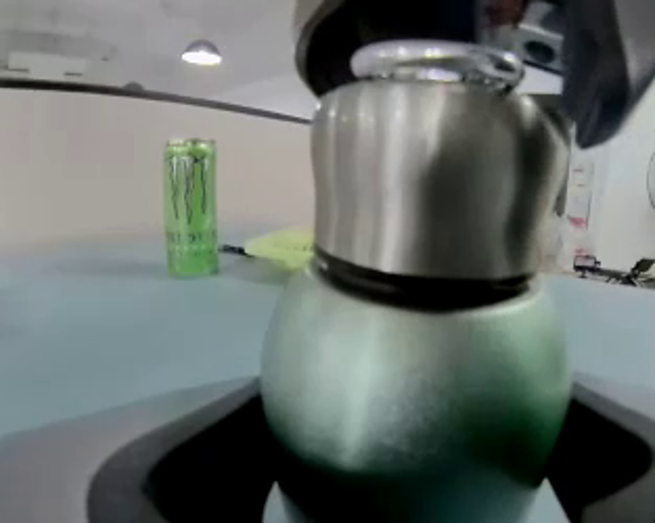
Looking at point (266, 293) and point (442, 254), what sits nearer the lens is point (442, 254).
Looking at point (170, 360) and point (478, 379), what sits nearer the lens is point (478, 379).
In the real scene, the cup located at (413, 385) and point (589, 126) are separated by three inches, point to point.
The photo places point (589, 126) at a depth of two inches.
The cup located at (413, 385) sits three inches from the camera.
